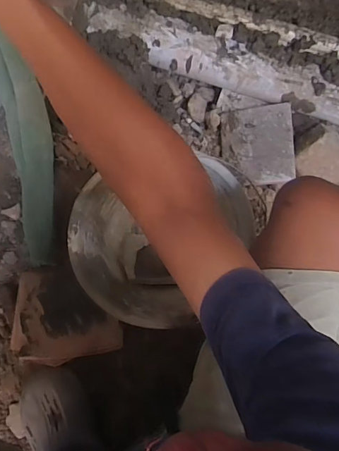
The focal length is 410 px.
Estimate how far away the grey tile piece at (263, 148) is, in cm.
70.2
